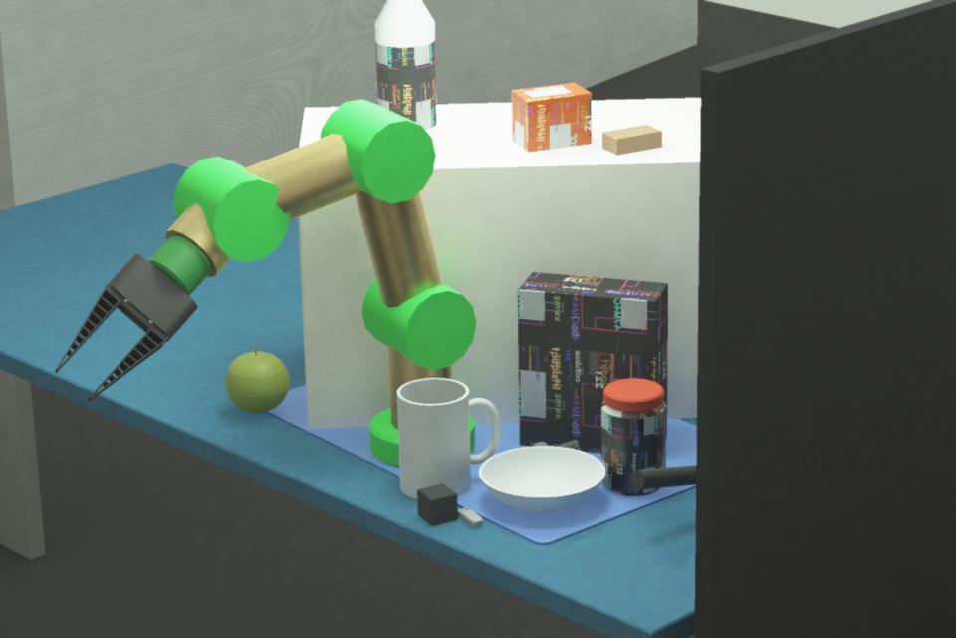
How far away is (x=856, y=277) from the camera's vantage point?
8.240 ft

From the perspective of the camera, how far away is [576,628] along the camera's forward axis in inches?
174.94

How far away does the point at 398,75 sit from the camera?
9.866ft

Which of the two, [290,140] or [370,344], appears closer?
[370,344]

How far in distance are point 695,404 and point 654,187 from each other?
0.896 feet

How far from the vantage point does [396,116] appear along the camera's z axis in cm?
280.2

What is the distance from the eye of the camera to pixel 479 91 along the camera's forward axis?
724.6 centimetres

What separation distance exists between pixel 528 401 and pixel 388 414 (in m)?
0.164

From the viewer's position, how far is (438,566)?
467.9cm

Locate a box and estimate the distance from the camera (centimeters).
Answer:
[551, 117], 299.3 centimeters

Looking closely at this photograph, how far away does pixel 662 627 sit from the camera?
2.570 meters

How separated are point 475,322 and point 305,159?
0.277 m

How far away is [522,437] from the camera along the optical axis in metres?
2.989

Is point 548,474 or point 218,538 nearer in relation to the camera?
point 548,474

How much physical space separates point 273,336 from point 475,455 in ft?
1.779

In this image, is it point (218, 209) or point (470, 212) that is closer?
point (218, 209)

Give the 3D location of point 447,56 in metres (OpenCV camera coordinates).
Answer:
(-0.083, -0.719, 7.095)

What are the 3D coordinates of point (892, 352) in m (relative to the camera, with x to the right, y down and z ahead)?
(0.414, 0.033, 2.586)
